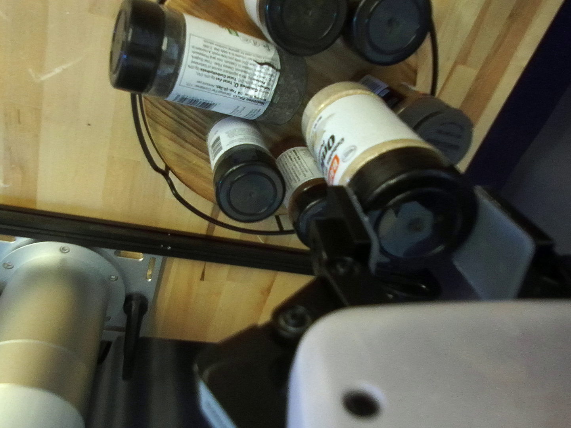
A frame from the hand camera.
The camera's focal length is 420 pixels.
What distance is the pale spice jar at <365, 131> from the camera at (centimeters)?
18.1 centimeters
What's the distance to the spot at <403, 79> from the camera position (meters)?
0.356 meters
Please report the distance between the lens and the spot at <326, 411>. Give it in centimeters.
6.5 centimeters
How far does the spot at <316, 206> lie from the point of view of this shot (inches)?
10.8 inches
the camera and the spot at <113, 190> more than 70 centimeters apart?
no
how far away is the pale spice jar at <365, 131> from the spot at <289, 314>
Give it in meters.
0.102 meters
